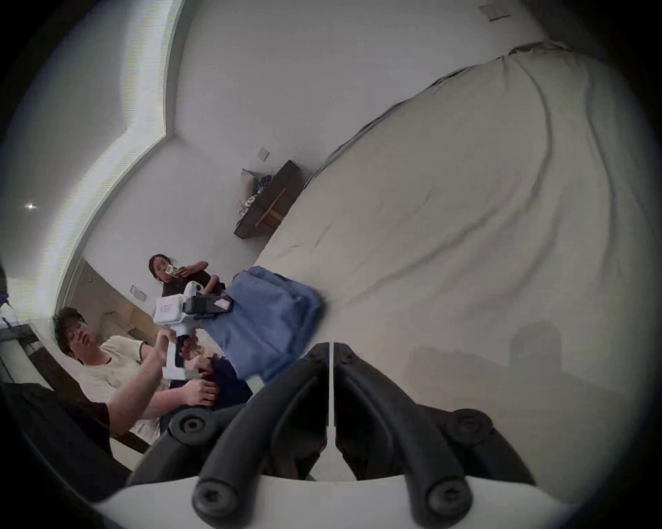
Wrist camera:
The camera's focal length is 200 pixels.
How far from the camera would you say point (x=410, y=274) is?
1) 9 centimetres
2) 23 centimetres
3) 5 centimetres
4) 14 centimetres
2)
How far from the camera would you say point (x=280, y=107) is?
1) 236 centimetres
2) 119 centimetres
3) 168 centimetres
2)
How far from the camera would you say point (x=373, y=112) is?
1) 25 centimetres
2) 104 centimetres
3) 51 centimetres
4) 12 centimetres
2)
How far from the camera would you say point (x=304, y=165) is?
1) 454 centimetres
2) 746 centimetres
3) 277 centimetres
4) 168 centimetres
4)
How far from the camera would you say point (x=289, y=291) is?
1) 32 centimetres
2) 18 centimetres
1)
How far from the camera would you say point (x=341, y=103) is?
1) 63 centimetres
2) 105 centimetres
3) 174 centimetres
2)
